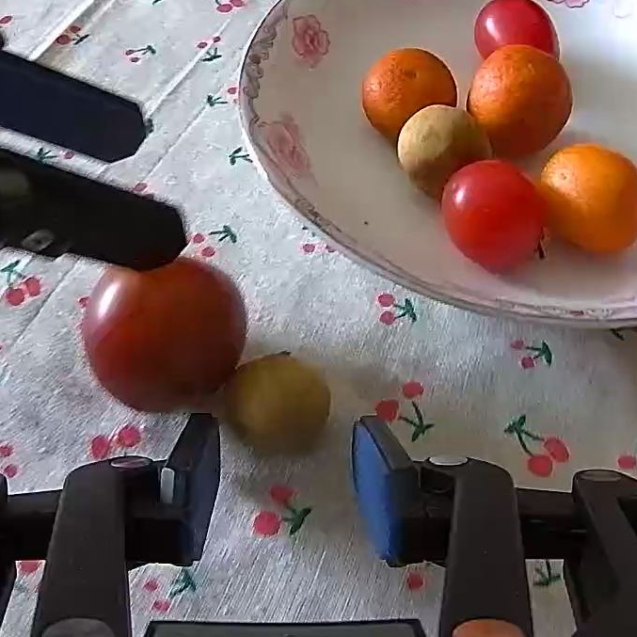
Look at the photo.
Query: If the large tomato located at (164, 334) and the small yellow-brown fruit located at (281, 405) were accidentally swapped, on which side of the large tomato located at (164, 334) would the small yellow-brown fruit located at (281, 405) then be, right or left?
Result: left
Query: If a tool sweeps the small yellow-brown fruit located at (281, 405) rightward in the camera image, does the small yellow-brown fruit located at (281, 405) get closer to the large tomato located at (164, 334)?
Result: no
